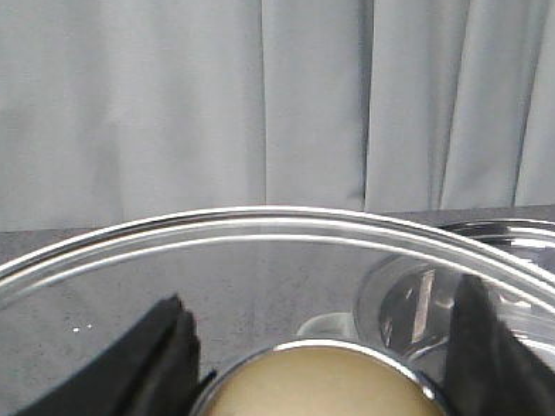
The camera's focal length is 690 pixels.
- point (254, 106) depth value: 74.7 centimeters
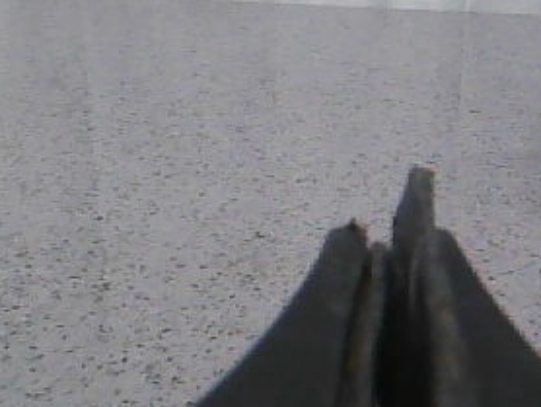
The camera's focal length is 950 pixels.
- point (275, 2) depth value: 79.0 centimeters
